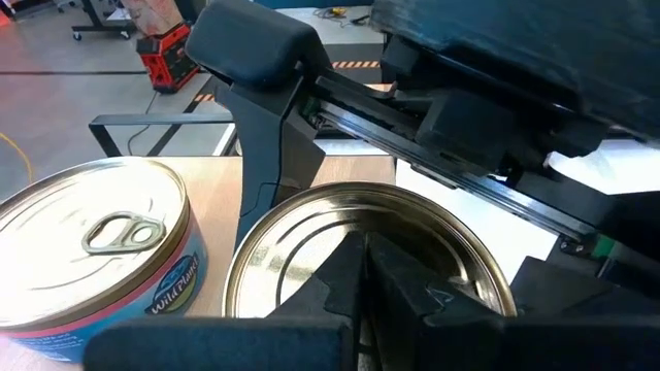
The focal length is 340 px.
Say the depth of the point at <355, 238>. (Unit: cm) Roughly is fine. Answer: 10 cm
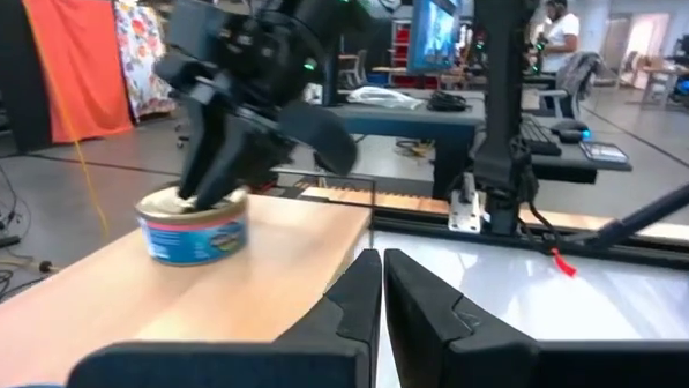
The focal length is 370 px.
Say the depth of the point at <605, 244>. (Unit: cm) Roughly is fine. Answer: 56 cm
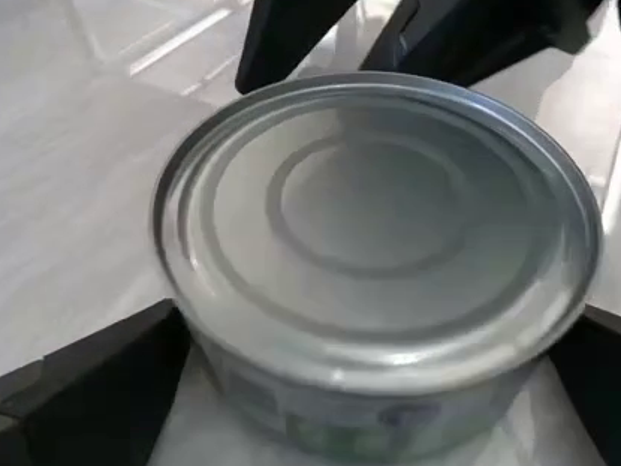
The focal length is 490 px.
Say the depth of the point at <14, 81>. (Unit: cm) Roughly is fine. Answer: 18 cm
